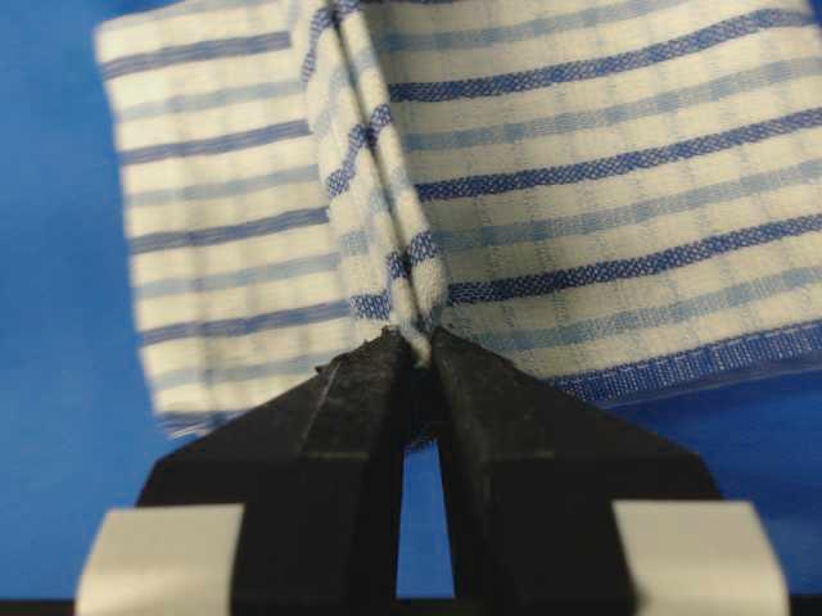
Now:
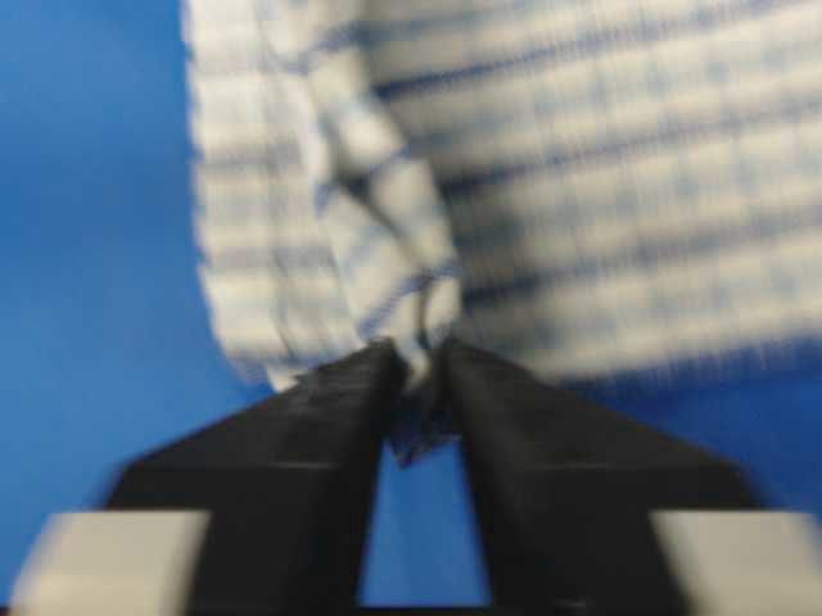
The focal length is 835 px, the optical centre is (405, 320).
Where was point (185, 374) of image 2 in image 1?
[112, 401]
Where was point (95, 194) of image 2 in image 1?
[34, 244]
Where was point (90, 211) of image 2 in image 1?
[29, 259]
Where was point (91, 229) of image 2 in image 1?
[30, 274]
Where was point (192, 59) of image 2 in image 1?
[116, 122]
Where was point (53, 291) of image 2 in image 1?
out of view
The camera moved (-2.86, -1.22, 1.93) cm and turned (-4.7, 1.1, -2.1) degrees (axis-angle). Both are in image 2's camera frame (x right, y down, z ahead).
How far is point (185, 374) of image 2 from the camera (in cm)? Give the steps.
Match in image 1: (112, 401)
Lens distortion: small
Corrected for the turn = (112, 401) rotated by (4.7, -1.1, 2.1) degrees = (94, 321)
Shift in x = 94 - 185 = -91 px
Pixels from centre = 94 - 405 = -311 px
Depth = (focal length * move right - pixels from centre * move ahead) / shift = (835 * (-2.86) - (-311) * 1.93) / (-91) = (-2388.1 - (-600.23)) / (-91) = -1787.87 / (-91) = 19.6 cm
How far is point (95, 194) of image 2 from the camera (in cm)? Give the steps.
Match in image 1: (34, 244)
Lens distortion: small
Corrected for the turn = (34, 244) rotated by (4.7, -1.1, 2.1) degrees = (15, 159)
Shift in x = 15 - 95 = -80 px
Pixels from centre = 15 - 405 = -390 px
Depth = (focal length * move right - pixels from centre * move ahead) / shift = (835 * (-2.86) - (-390) * 1.93) / (-80) = (-2388.1 - (-752.7)) / (-80) = -1635.4 / (-80) = 20.4 cm
